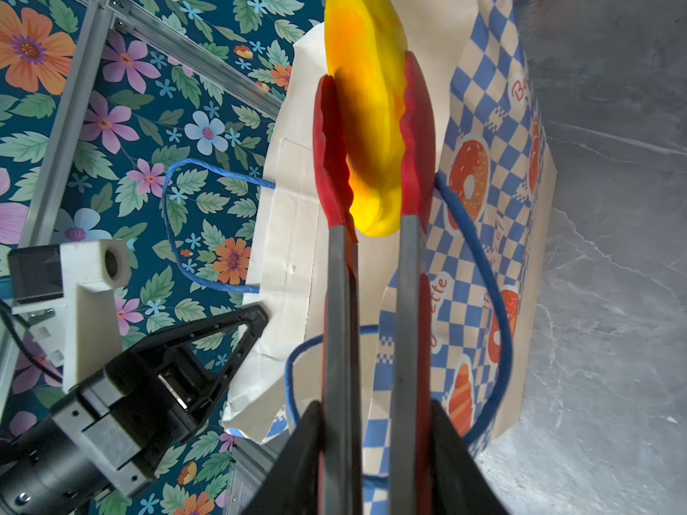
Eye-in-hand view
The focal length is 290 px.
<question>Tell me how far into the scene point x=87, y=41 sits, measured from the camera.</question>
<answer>52.2 centimetres</answer>
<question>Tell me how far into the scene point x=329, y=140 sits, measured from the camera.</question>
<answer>12.7 centimetres</answer>
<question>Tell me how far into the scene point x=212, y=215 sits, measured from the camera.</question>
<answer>69.2 centimetres</answer>
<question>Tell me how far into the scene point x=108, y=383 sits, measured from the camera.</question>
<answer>17.0 centimetres</answer>
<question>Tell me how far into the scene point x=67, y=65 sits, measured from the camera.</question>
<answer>52.6 centimetres</answer>
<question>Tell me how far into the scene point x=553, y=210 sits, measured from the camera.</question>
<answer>31.5 centimetres</answer>
